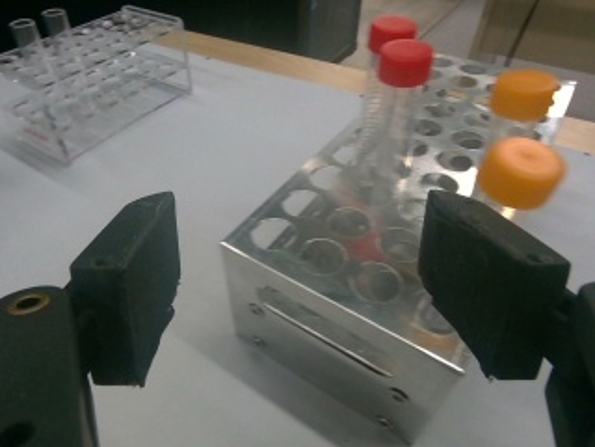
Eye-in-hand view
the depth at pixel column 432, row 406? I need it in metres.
About 0.155 m.
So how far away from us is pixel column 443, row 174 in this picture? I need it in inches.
About 8.1 in.
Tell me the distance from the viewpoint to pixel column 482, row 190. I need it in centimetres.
About 12.6 cm.
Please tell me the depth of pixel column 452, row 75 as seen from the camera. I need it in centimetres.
About 28.6 cm.
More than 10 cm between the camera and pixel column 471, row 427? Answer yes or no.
Yes.
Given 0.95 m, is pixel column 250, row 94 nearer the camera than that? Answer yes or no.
Yes.
